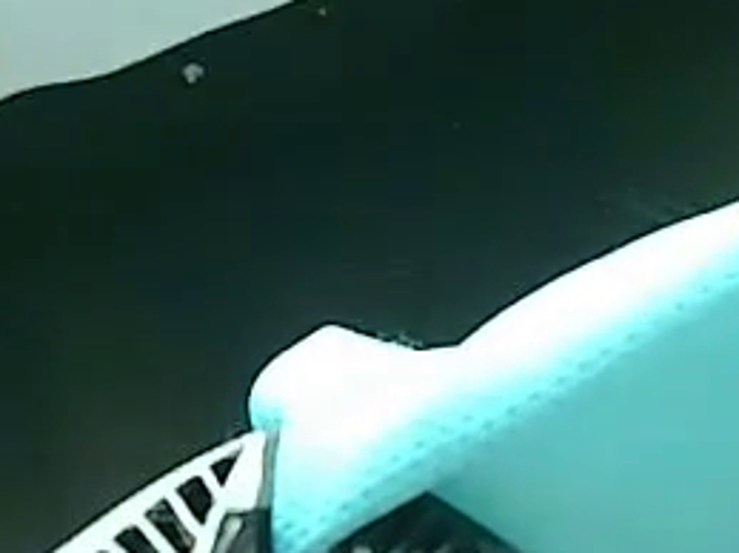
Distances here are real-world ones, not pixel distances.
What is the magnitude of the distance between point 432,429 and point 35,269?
52.9 cm

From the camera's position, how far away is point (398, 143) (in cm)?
60.8

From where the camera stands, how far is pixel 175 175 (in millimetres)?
631

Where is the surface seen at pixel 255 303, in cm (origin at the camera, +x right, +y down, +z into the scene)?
(-5.0, 1.2, 57.2)

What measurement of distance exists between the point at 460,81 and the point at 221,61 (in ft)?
0.427

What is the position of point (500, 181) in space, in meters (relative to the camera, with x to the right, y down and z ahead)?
(0.059, -0.043, 0.580)

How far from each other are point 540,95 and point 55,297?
0.801 feet

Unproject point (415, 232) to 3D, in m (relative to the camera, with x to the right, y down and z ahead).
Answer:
(0.020, -0.020, 0.575)

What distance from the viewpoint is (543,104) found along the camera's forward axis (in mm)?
601

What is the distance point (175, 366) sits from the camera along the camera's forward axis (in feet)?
1.840

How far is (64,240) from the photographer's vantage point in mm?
623

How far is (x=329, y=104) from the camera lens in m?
0.634

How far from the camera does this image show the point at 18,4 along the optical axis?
0.573 meters

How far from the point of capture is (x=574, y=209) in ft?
1.842

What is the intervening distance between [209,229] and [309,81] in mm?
96

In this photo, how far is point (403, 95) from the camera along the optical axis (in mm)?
626
